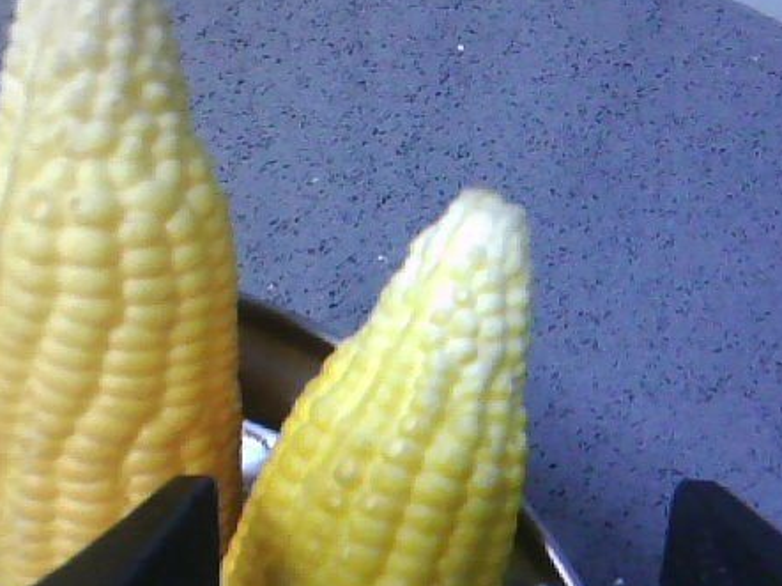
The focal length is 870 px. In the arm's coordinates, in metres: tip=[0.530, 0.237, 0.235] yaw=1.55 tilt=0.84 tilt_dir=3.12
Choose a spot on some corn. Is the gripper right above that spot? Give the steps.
Corn: pixel (92, 372)
Where the gripper would land: (452, 557)
Gap right in the picture ≈ -0.056 m
Gap up in the picture ≈ 0.026 m
Picture right, in the arm's axes = (cos(yaw), sin(yaw)) = (cos(1.55), sin(1.55)) = (0.021, 1.000)
Picture up, in the arm's axes = (-sin(yaw), cos(yaw)) = (-1.000, 0.021)
Move = gap right * picture right + gap up * picture up = -0.056 * (0.021, 1.000) + 0.026 * (-1.000, 0.021) = (-0.027, -0.055) m
Goal = tip + move = (0.530, 0.237) + (-0.027, -0.055) = (0.503, 0.182) m
Distance to move = sqrt((-0.027)^2 + (-0.055)^2) = 0.061 m
Lined up (within 0.02 m)? 0.061 >= 0.02, so no
